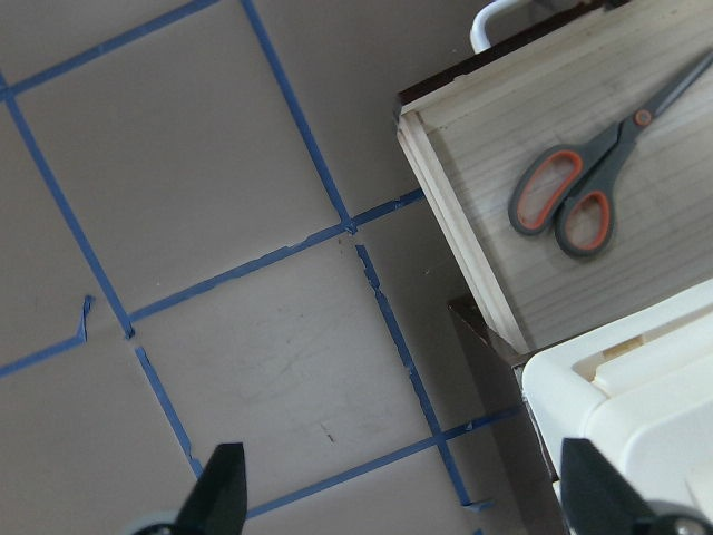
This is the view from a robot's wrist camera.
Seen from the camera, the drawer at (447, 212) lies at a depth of 38.8 centimeters.
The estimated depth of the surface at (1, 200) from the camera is 48.5 centimeters.
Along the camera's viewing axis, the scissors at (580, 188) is 39.4 centimeters out.
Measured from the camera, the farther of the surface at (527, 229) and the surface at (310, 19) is the surface at (310, 19).
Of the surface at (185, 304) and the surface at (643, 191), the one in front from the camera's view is the surface at (643, 191).
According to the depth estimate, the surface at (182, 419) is 52.0 centimeters from the camera.
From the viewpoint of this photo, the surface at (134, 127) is 47.9 centimeters away.
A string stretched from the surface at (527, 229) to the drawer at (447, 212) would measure 6.6 centimeters.
